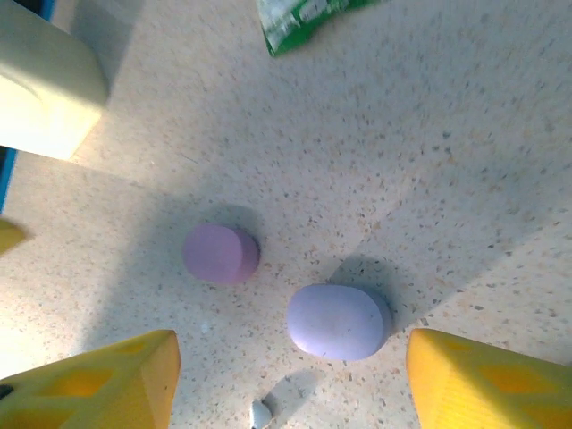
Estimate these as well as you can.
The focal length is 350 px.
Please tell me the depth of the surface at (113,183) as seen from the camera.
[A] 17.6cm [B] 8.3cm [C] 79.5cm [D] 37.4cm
D
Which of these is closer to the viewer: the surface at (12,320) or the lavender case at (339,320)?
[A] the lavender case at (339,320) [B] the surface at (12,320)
A
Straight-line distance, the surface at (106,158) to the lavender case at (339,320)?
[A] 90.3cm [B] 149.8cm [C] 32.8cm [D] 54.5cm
C
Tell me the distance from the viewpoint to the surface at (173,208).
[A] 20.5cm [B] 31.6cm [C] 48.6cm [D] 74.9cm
B
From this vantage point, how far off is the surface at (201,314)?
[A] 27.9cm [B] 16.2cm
A
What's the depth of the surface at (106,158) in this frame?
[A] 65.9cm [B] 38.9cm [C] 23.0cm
B
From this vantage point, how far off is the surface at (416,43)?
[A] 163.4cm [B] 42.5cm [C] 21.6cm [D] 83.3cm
C
